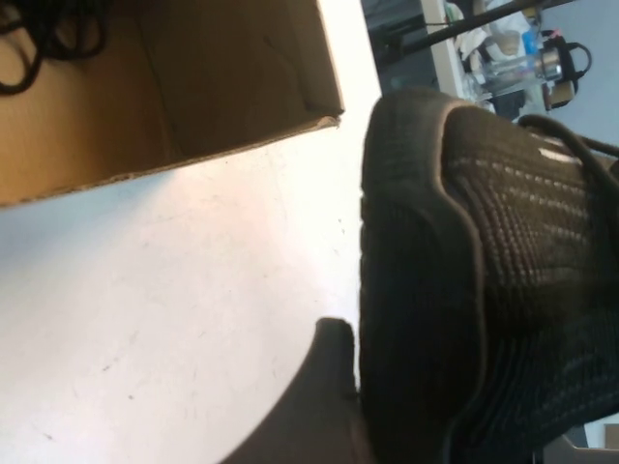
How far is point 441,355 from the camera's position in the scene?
0.311ft

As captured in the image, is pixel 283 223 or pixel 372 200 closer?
pixel 372 200

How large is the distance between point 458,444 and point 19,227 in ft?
0.827

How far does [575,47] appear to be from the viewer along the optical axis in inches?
91.88

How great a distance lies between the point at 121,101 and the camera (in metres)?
0.351

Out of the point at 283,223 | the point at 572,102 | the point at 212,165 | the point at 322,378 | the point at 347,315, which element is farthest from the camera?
the point at 572,102

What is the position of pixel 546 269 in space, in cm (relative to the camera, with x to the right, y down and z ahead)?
(4.1, 0.4, 10.0)

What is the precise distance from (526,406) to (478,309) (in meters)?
0.024

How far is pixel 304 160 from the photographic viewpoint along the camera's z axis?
1.823 ft

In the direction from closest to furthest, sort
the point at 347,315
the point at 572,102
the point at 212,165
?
the point at 212,165 → the point at 347,315 → the point at 572,102

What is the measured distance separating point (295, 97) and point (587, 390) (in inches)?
10.10

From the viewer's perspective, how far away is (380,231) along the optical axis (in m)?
0.099

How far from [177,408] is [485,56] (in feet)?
4.070

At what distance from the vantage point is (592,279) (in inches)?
4.30

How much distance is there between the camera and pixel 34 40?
0.302 m

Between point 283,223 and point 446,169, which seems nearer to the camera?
point 446,169

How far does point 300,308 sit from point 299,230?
7.1 cm

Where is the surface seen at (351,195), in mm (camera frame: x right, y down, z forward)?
(50, -54, 640)

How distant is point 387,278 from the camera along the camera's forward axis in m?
0.098

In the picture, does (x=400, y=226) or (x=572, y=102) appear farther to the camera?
(x=572, y=102)

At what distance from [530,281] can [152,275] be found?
11.54 inches

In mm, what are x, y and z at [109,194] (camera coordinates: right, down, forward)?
(-113, -29, 340)

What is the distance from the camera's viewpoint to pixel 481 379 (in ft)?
0.306
